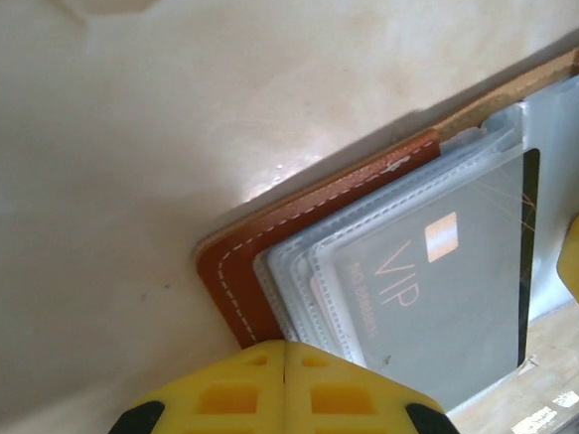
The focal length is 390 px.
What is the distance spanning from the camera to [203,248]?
0.244 feet

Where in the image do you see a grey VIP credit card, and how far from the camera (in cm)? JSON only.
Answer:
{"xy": [436, 294], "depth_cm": 9.7}

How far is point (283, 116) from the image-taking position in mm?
71

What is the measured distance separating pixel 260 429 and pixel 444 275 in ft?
0.193

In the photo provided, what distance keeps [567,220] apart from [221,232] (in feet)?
0.352

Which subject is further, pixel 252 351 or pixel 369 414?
pixel 252 351

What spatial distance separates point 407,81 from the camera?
8.1 centimetres

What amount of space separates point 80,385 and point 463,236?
8.9 cm

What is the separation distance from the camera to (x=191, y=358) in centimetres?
8.6

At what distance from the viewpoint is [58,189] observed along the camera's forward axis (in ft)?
0.195

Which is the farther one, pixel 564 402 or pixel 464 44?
pixel 564 402

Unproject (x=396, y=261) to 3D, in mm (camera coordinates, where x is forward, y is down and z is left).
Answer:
(86, 10, -23)

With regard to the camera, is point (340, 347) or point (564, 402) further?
point (564, 402)

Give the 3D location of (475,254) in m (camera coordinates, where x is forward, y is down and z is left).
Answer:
(0.097, 0.009, -0.046)

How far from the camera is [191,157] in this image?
2.63 inches

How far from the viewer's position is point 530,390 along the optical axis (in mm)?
199

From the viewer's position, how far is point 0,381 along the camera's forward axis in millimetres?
68

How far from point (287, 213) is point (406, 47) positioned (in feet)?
0.132
